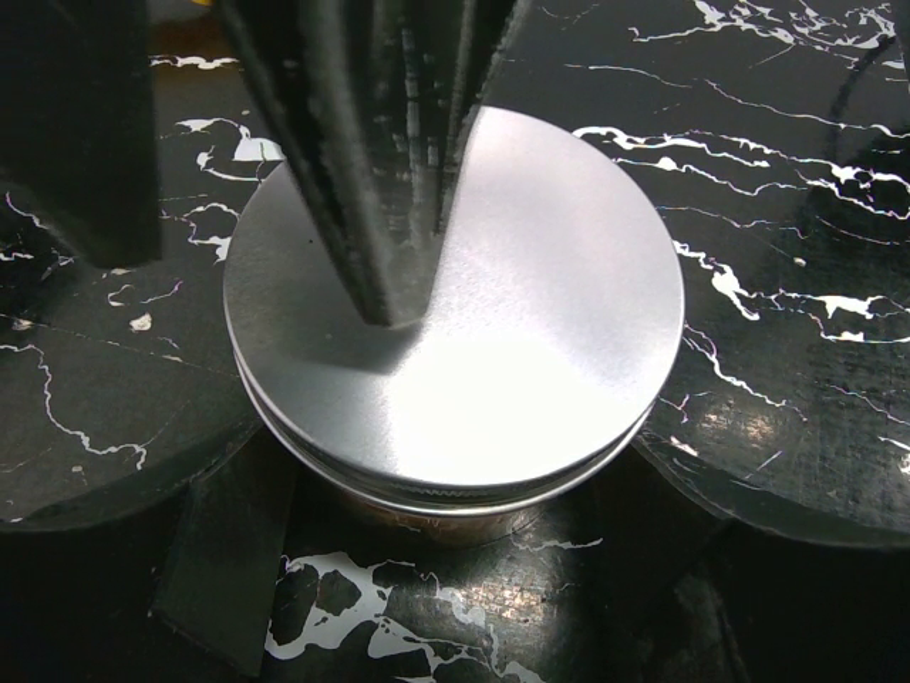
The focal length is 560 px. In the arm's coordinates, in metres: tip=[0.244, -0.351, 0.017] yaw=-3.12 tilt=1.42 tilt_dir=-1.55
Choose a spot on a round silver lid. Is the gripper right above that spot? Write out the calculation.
Round silver lid: pixel (542, 352)
Where the gripper would land: (449, 418)
Offset right in the picture ≈ 0.015 m
Offset up in the picture ≈ -0.014 m, ignoring height (the point only appears above the landing spot because of the viewpoint)
Picture right, in the arm's axes = (cos(yaw), sin(yaw)) = (cos(-3.12), sin(-3.12)) = (-1.000, -0.022)
Picture up, in the arm's axes = (-sin(yaw), cos(yaw)) = (0.022, -1.000)
Move = offset right × picture right + offset up × picture up = 0.015 × (-1.000, -0.022) + (-0.014) × (0.022, -1.000) = (-0.015, 0.014) m
Target = tip + move = (0.244, -0.351) + (-0.015, 0.014) = (0.229, -0.337) m
Distance to move = √((-0.015)² + 0.014²) = 0.021 m
Lined up (within 0.02 m)? 0.021 ≥ 0.02, so no
